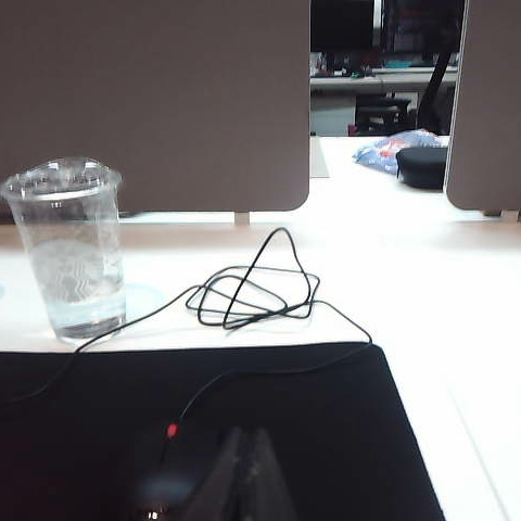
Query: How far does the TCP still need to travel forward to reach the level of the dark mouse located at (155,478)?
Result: 0.105 m
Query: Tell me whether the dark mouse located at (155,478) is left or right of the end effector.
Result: left
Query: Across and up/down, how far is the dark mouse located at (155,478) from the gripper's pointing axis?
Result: left: 0.070 m, then down: 0.162 m
